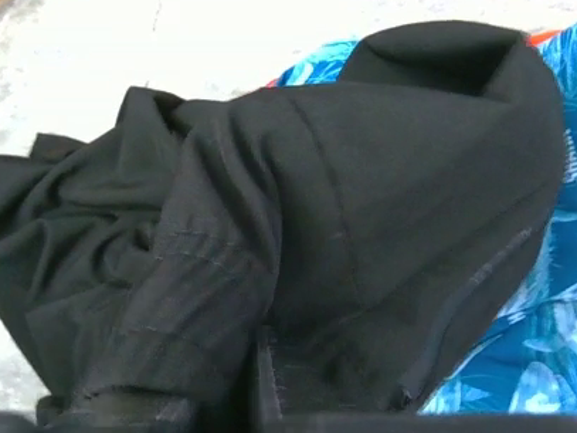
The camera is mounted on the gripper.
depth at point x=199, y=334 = 10.4 cm
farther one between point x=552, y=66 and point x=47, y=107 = point x=47, y=107
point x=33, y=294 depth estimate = 36.6 cm
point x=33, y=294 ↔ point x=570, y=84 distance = 33.8 cm
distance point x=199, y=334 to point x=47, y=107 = 36.5 cm
